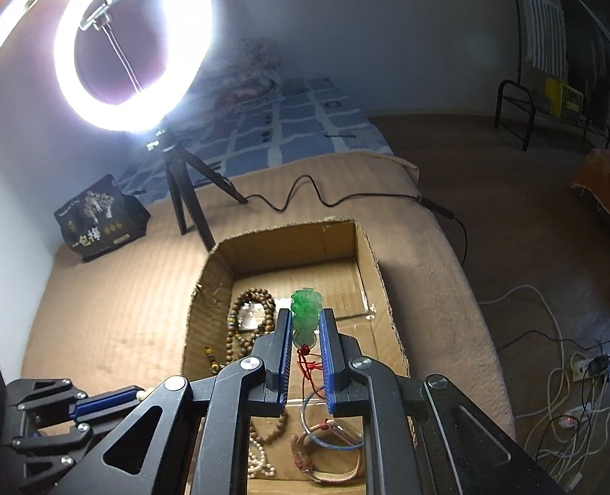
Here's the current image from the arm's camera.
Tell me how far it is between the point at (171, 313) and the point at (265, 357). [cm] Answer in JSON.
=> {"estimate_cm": 27.2}
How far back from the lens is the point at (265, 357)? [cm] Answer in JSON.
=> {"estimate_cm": 8.3}
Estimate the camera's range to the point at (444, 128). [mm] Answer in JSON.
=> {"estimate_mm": 1176}
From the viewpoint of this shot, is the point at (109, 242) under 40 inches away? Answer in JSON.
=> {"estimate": true}
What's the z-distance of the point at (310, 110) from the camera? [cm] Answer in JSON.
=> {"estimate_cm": 75.6}
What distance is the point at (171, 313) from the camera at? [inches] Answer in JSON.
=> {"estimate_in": 11.5}
